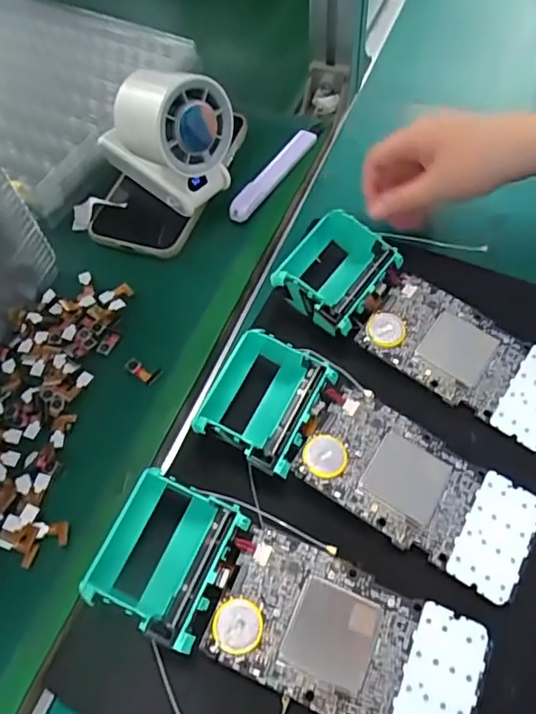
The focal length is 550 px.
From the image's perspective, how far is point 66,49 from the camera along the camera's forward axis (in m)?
0.499

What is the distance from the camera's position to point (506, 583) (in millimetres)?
284

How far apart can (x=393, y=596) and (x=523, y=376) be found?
0.525ft

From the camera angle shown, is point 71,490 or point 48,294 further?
point 48,294

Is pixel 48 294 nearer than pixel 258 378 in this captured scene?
No

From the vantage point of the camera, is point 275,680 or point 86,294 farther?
point 86,294

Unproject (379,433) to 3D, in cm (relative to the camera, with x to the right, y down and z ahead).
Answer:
(6.5, 4.5, 32.0)

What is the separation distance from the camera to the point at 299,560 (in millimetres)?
287

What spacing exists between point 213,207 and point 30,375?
18.0 cm

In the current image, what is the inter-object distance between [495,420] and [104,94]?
409 millimetres

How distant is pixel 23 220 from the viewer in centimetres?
36.5

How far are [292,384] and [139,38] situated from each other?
15.19 inches

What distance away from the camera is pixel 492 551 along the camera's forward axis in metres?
0.291

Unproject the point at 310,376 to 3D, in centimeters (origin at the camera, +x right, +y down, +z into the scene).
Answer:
(2.5, 1.2, 32.4)

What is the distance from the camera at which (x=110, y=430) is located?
1.106ft

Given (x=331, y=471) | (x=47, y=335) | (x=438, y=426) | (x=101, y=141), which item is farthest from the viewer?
(x=101, y=141)

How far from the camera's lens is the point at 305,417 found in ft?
1.020

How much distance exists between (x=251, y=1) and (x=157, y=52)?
25.2cm

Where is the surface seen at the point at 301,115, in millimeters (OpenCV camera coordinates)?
(29, -212, 480)

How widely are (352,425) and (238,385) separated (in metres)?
0.074

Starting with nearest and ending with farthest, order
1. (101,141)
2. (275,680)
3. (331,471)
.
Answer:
(275,680) → (331,471) → (101,141)

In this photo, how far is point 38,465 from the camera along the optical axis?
1.056 ft

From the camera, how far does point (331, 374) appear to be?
31.7 cm
